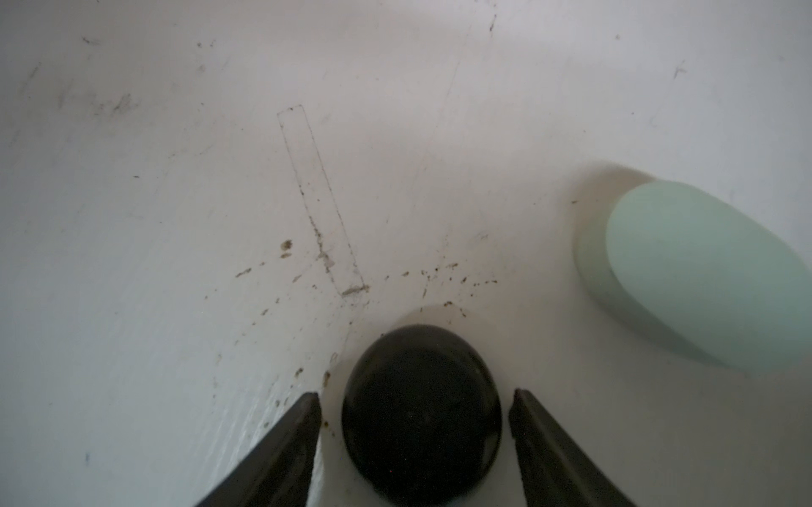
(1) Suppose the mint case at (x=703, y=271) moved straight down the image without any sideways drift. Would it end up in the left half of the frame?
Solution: no
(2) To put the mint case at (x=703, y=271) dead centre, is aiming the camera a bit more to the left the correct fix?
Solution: no
